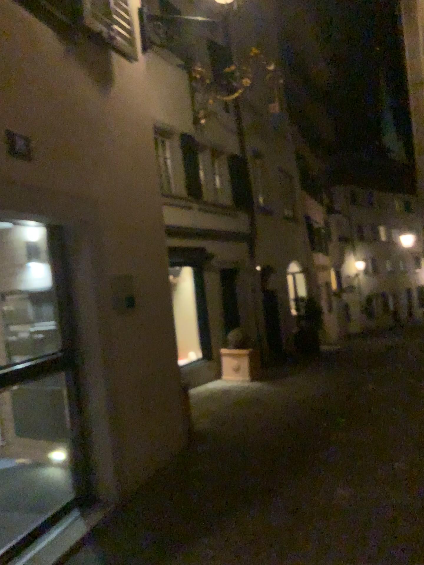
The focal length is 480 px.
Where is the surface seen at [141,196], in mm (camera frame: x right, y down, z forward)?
(-637, -731, 4359)

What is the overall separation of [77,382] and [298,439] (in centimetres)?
246

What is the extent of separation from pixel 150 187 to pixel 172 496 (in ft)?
8.93

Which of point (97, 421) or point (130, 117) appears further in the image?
point (130, 117)

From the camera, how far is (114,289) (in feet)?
12.2

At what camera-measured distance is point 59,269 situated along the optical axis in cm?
370

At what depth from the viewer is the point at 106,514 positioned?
3369 mm

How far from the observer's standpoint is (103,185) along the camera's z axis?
3711 mm

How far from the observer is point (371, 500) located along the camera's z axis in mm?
3379

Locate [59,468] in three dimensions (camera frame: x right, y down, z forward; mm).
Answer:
(-1418, 1796, 4469)

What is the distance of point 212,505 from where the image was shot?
3473mm

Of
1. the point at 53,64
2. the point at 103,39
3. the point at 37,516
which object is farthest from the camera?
the point at 103,39

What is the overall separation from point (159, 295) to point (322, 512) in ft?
7.33

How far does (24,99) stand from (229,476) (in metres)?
3.22

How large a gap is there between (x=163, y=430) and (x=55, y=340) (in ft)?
4.34

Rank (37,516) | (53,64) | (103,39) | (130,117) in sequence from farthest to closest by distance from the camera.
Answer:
(130,117)
(103,39)
(37,516)
(53,64)

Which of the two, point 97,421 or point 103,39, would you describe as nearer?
point 97,421

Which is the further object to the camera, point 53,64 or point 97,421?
point 97,421

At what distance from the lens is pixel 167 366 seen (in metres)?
4.46

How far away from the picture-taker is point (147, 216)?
4465 millimetres

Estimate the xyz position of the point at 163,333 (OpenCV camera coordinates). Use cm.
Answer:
(-44, 53, 440)

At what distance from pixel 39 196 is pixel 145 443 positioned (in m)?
2.17

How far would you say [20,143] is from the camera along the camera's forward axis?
2807mm
